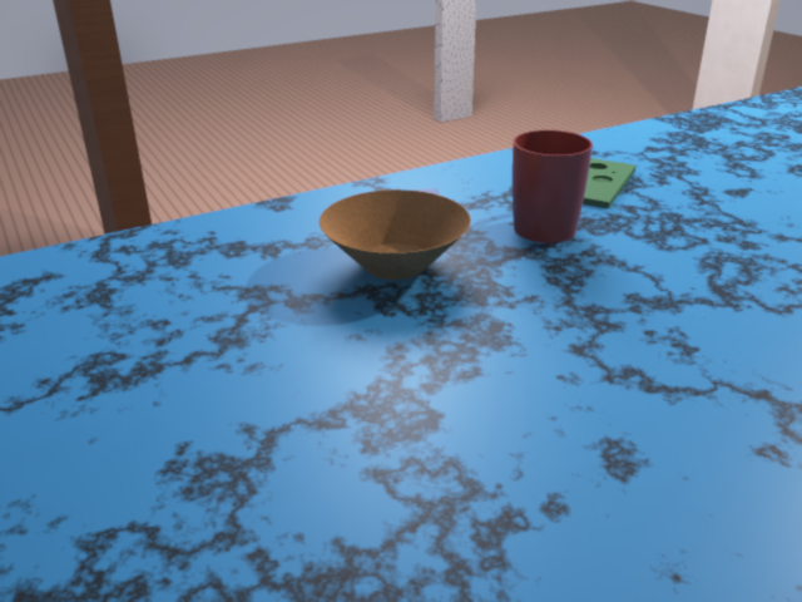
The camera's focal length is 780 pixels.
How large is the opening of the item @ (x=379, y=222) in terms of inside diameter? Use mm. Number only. 146
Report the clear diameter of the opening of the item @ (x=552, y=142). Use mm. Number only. 77
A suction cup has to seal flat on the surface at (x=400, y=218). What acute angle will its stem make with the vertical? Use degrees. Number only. 49
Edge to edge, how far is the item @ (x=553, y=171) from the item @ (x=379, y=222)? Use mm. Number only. 70
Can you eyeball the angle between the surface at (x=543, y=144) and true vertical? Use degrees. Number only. 1
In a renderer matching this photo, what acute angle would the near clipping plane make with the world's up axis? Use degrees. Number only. 30
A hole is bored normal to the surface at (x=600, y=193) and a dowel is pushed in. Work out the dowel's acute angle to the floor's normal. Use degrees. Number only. 1
